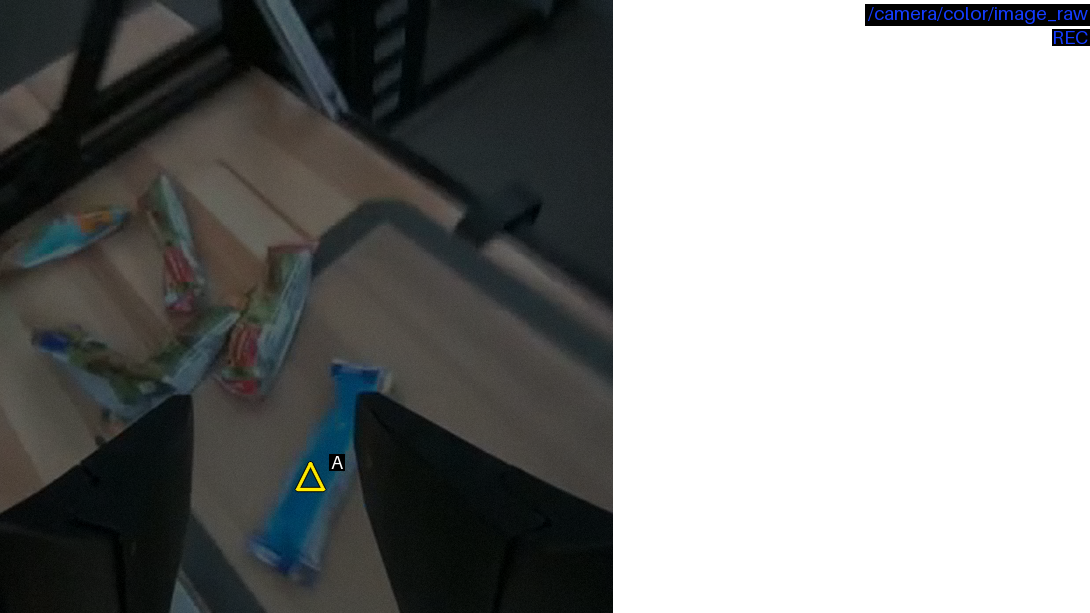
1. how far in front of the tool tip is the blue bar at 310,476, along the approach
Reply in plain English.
It's 19.0 centimetres.
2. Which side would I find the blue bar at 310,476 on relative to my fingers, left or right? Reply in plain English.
Looks like right.
